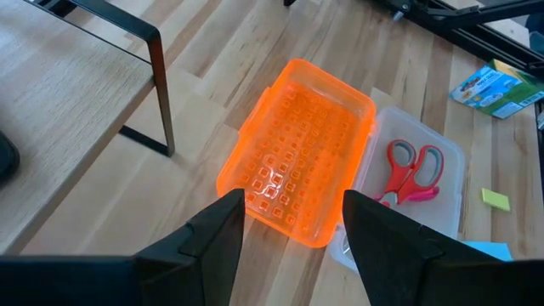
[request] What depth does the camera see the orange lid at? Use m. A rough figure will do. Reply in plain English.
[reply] The camera is 0.34 meters from the orange lid.
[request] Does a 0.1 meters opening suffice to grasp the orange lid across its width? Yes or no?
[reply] no
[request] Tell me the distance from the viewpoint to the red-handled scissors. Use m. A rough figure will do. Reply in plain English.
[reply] 0.34 meters, roughly.
